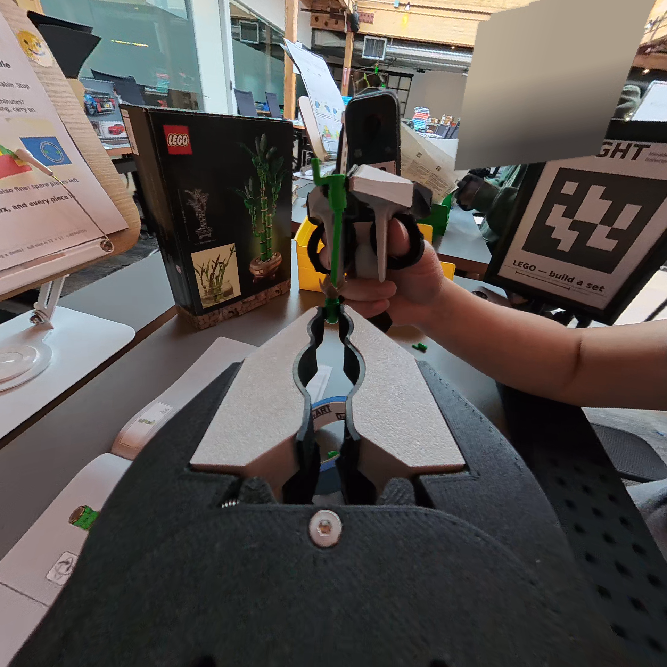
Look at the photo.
Checking the spot at pixel (44, 359) against the thin green stem at (336, 231), the farther from the camera turns out to be the spot at pixel (44, 359).
Of the spot at pixel (293, 445) and the spot at pixel (372, 150), the more distant from the viewpoint is the spot at pixel (372, 150).
The worktop at (119, 361) is at a depth of 14.0 inches.
The photo places the spot at pixel (648, 131) at a depth of 16.1 inches.
